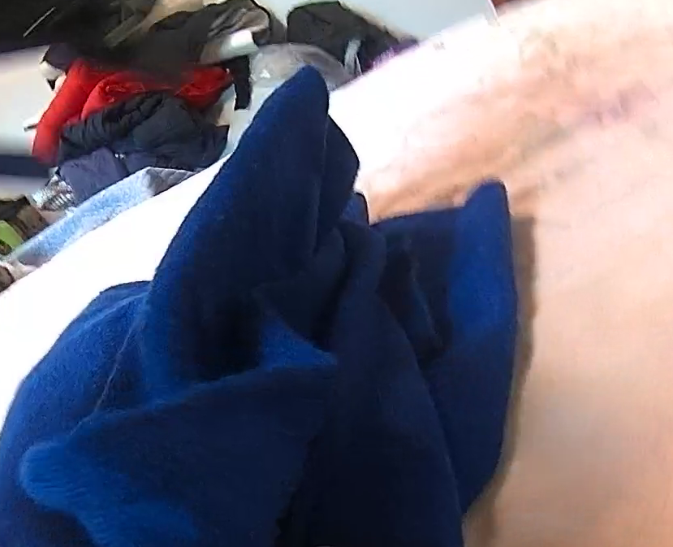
Prompt: How far off is the spot at (610,434) from whoever took this picture?
(a) 35.2 cm
(b) 12.7 cm
(c) 25.1 cm
(d) 17.9 cm
Response: (b)

Prompt: Tell me how far into the scene the spot at (615,76) sits, measured from the camera.
(a) 60.5 cm
(b) 7.8 cm
(c) 30.6 cm
(d) 15.5 cm
Response: (c)

Prompt: Estimate the distance from the camera to the spot at (126,207).
(a) 207.3 cm
(b) 100.5 cm
Response: (b)

